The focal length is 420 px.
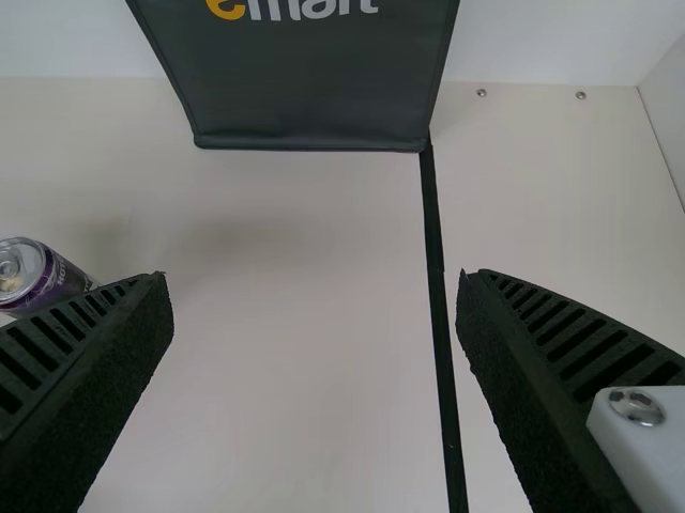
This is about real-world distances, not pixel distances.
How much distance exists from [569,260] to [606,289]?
4.8cm

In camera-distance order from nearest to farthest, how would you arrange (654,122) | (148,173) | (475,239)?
(475,239), (148,173), (654,122)

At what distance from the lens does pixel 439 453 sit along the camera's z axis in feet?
1.272

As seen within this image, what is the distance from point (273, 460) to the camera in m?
0.384

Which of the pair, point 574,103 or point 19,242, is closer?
point 19,242

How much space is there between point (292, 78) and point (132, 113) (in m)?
0.257

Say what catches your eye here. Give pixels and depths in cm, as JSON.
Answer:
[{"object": "can", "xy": [42, 276], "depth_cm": 30.4}]

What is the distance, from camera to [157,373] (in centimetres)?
41.6

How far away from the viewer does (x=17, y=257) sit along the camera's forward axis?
30.8 cm

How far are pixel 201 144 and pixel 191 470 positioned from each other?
0.371 metres

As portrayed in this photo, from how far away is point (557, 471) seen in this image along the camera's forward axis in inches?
2.52

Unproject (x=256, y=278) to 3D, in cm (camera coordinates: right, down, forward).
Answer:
(-9.5, 2.4, 46.0)

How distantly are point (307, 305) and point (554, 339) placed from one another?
0.376 m

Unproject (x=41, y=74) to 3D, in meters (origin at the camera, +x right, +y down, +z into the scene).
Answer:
(-0.424, -0.255, 0.583)

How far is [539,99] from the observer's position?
576mm

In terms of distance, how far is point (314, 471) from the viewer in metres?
0.380

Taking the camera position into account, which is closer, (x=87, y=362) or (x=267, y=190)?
(x=87, y=362)

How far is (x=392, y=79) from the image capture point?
0.444 meters
